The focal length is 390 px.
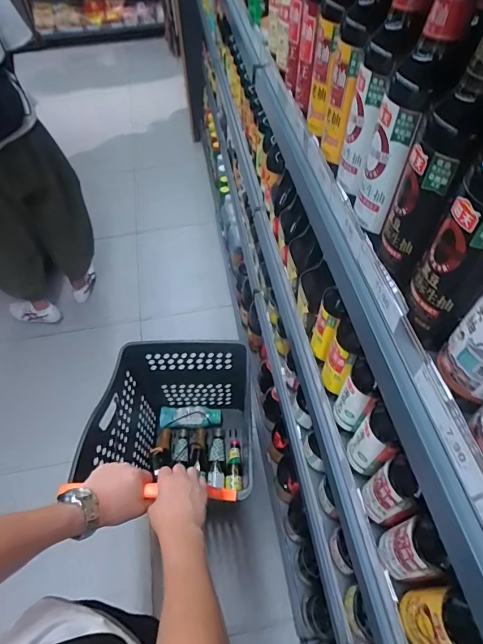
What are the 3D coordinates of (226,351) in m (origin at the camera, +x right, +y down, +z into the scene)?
(-0.045, 0.087, 1.175)

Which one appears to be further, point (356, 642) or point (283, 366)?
point (283, 366)

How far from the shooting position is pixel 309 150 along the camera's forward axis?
0.524 m

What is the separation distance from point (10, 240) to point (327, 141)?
1530 millimetres

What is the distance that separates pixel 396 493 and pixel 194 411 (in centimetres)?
105.0

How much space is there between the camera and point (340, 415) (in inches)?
24.45

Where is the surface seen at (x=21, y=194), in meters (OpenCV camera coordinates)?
(-0.749, -0.435, 1.339)

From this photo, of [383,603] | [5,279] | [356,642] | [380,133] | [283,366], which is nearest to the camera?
[380,133]

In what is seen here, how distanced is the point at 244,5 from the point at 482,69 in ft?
2.730

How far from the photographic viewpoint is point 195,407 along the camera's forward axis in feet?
4.734

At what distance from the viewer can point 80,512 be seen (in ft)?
1.671

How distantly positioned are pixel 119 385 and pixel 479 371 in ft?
3.265

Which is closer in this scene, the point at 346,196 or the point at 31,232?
the point at 346,196

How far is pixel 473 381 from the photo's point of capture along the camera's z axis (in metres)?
0.297

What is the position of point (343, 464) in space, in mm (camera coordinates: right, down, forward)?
(158, 220, 607)

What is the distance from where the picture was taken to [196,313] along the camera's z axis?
6.315ft

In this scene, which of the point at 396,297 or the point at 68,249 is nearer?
the point at 396,297

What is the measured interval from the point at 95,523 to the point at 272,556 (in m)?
0.941

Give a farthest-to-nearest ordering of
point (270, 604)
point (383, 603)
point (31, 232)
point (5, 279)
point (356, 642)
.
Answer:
1. point (5, 279)
2. point (31, 232)
3. point (270, 604)
4. point (356, 642)
5. point (383, 603)

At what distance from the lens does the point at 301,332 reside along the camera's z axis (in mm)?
776

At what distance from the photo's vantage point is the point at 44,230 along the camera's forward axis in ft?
5.087

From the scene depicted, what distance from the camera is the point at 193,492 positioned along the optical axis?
0.560m

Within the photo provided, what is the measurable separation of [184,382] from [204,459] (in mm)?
276
